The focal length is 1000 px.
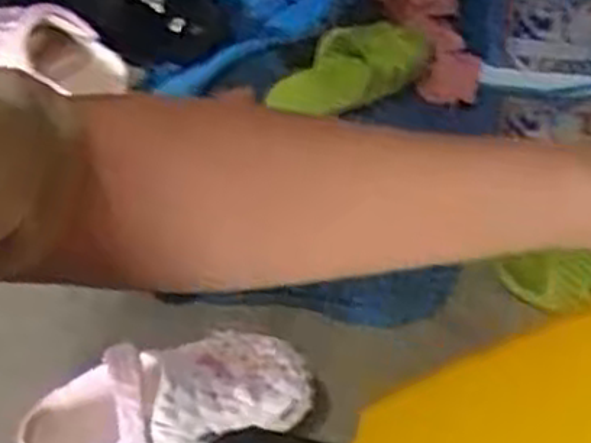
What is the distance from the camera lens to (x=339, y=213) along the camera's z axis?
0.421 metres

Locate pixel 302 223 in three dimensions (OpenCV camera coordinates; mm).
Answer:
(3, 1, 420)

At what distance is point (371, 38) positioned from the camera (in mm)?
1237

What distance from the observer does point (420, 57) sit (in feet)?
4.133

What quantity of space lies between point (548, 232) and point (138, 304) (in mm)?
718

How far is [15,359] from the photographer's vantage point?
1.104 meters

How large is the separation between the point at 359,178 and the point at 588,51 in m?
0.703

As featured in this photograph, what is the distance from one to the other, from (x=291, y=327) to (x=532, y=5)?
422 mm

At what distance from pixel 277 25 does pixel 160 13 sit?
0.165 meters

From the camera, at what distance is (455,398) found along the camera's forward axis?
449 millimetres

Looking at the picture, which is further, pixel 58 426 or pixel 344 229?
pixel 58 426

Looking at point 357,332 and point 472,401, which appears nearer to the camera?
point 472,401

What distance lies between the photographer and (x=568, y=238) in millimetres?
443

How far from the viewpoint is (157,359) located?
3.001ft

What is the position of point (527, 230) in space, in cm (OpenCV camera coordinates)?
(10.2, 0.4, 43.3)

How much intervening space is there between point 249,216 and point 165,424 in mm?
511

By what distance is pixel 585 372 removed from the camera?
0.419 metres

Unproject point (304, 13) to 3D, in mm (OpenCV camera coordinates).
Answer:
(13, -280, 1355)

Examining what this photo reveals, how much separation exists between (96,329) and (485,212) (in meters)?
0.755

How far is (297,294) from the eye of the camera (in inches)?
41.47
